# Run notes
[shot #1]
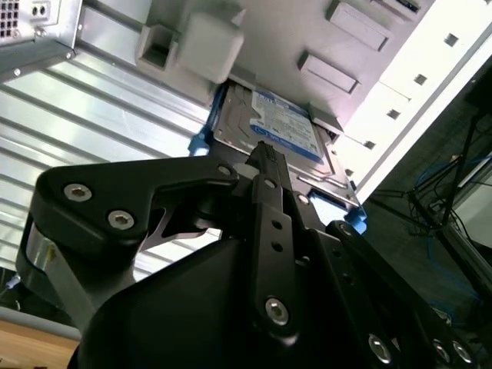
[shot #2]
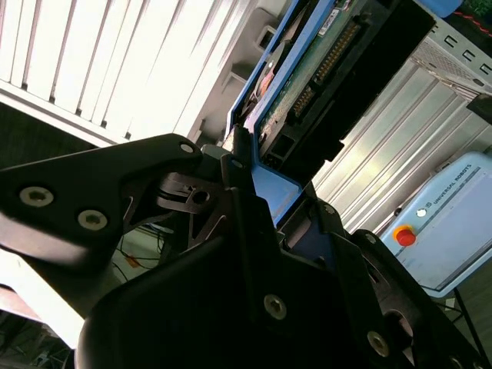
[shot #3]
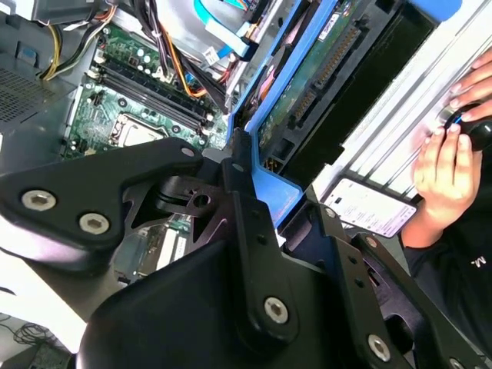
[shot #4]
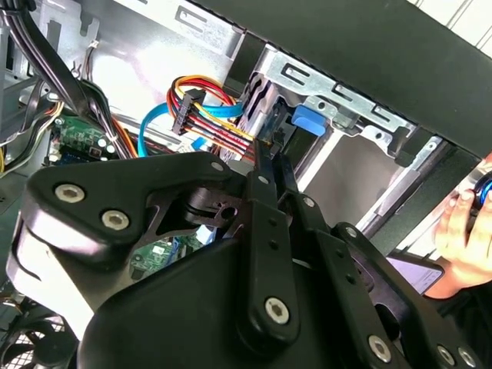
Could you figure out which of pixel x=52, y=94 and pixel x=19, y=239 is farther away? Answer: pixel x=52, y=94
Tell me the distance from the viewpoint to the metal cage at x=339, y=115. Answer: approximately 6.0 inches
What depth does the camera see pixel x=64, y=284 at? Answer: approximately 2.7 inches
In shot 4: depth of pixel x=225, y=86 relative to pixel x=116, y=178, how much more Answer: approximately 1.7 inches
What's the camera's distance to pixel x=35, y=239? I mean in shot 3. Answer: approximately 2.5 inches
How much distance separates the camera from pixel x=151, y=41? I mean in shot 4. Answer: approximately 10.7 inches
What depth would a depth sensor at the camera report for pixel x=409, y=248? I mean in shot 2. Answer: approximately 21.7 inches
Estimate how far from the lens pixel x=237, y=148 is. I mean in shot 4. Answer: approximately 6.5 inches
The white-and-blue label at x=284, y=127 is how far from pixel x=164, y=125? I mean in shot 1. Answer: approximately 6.1 inches
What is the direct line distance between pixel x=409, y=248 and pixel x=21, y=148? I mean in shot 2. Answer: approximately 63.8 inches
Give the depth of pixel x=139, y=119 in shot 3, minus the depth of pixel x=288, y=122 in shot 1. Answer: 6.2 inches
